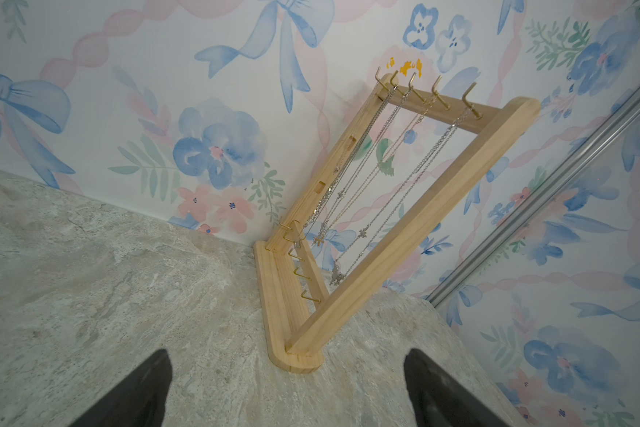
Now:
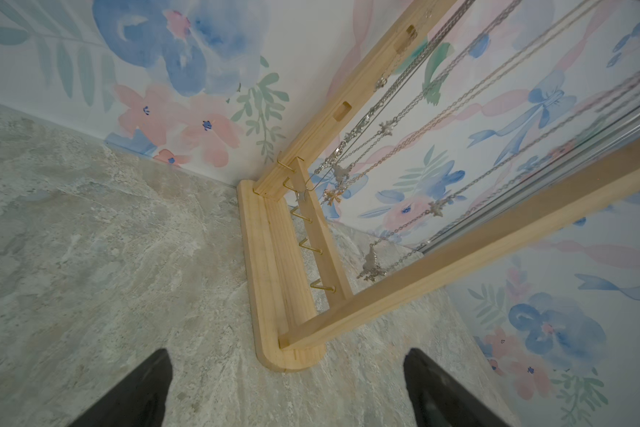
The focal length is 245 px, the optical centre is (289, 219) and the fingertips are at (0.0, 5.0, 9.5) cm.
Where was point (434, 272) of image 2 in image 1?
[367, 268]
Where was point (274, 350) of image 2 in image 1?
[281, 352]
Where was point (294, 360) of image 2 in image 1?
[297, 361]
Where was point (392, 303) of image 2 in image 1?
[356, 298]
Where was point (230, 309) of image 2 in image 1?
[250, 324]
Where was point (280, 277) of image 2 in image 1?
[286, 305]
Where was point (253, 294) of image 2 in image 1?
[266, 316]
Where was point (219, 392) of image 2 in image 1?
[242, 374]
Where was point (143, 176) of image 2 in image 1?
[191, 240]
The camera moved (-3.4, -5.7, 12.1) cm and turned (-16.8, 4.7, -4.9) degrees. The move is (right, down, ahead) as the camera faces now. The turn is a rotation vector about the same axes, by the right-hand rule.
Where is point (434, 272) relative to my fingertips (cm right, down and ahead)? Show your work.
Match in image 1: (367, 268)
Lens distortion: small
Without the rotation = (367, 268) rotated by (16.8, -4.7, 4.9) degrees = (343, 201)
Shift in x = 343 - 434 = -91 px
Pixels from centre = 343 - 289 = 54 px
Depth = (focal length * move right - pixels from centre * move ahead) / shift = (245 * (-3.4) - 54 * 12.1) / (-91) = (-833 - 653.4) / (-91) = -1486.4 / (-91) = 16.3 cm
Right of the camera = (x - centre x) * depth / focal length = (434 - 289) * 16.3 / 245 = 9.6 cm
Down from the camera = (y - centre y) * depth / focal length = (272 - 219) * 16.3 / 245 = 3.5 cm
Offset = (right, down, depth) - fingertips = (9.6, 3.5, 16.3) - (0.0, 5.0, 9.5) = (9.6, -1.5, 6.8) cm
Would the fingertips close on that exact spot? no
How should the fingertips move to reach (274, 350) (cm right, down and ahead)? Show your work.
Match in image 1: (281, 352)
Lens distortion: small
Without the rotation = (281, 352) rotated by (16.8, -4.7, 4.9) degrees = (255, 269)
Shift in y = 269 - 350 = -81 px
Pixels from centre = 269 - 219 = 50 px
Depth = (focal length * move down - pixels from centre * move ahead) / shift = (245 * (-5.7) - 50 * 12.1) / (-81) = (-1396.5 - 605) / (-81) = -2001.5 / (-81) = 24.7 cm
Right of the camera ≈ -1.5 cm
Down from the camera ≈ 12.4 cm
Offset = (right, down, depth) - fingertips = (-1.5, 12.4, 24.7) - (0.0, 5.0, 9.5) = (-1.5, 7.4, 15.2) cm
Would the fingertips close on that exact spot? no
